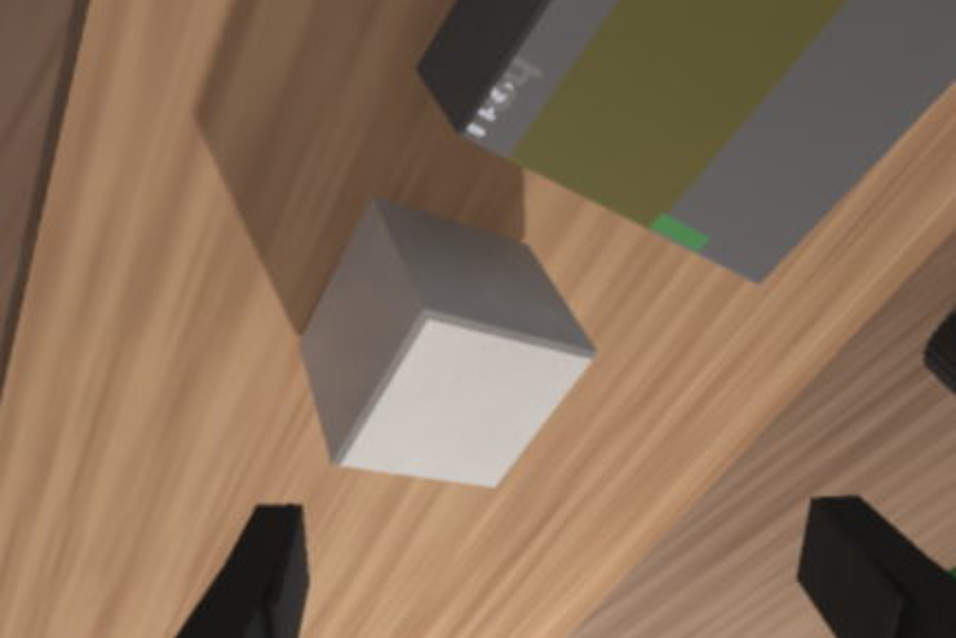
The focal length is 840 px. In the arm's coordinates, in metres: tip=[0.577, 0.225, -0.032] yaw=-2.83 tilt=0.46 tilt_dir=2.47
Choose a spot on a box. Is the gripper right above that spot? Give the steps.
Box: pixel (742, 25)
Where the gripper would land: (490, 412)
Offset right in the picture ≈ 0.050 m
Offset up in the picture ≈ 0.070 m
Picture right, in the arm's axes = (cos(yaw), sin(yaw)) = (cos(-2.83), sin(-2.83)) = (-0.952, -0.307)
Picture up, in the arm's axes = (-sin(yaw), cos(yaw)) = (0.307, -0.952)
Move = offset right * picture right + offset up * picture up = 0.050 * (-0.952, -0.307) + 0.070 * (0.307, -0.952) = (-0.026, -0.082) m
Target = tip + move = (0.577, 0.225) + (-0.026, -0.082) = (0.551, 0.143) m
Distance to move = sqrt((-0.026)^2 + (-0.082)^2) = 0.086 m
Lined up (within 0.02 m)? 0.086 >= 0.02, so no
